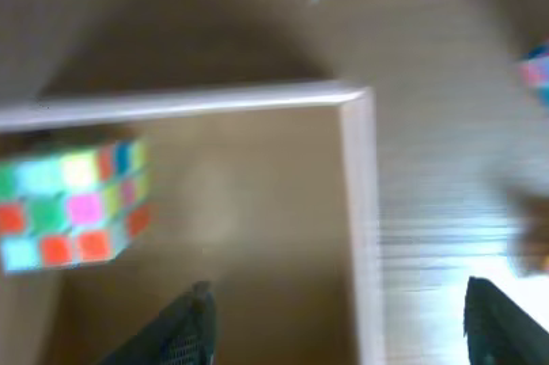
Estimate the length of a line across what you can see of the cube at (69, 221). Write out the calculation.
Physical span ≈ 5.9 cm
Opposite edges: (59, 147), (75, 264)
Span in pixels = √((75 - 59)² + (264 - 147)²) = 118 px
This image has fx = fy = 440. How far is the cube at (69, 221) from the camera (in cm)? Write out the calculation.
Distance from the camera = focal length × physical span / span in pixels = 440 × 5.9 / 118 = 22.0 cm
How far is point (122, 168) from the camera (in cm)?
24.2
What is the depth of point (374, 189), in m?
0.283
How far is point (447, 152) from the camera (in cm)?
28.1
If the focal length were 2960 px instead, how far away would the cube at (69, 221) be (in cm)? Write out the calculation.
Distance from the camera = focal length × physical span / span in pixels = 2960 × 5.9 / 118 = 148.0 cm
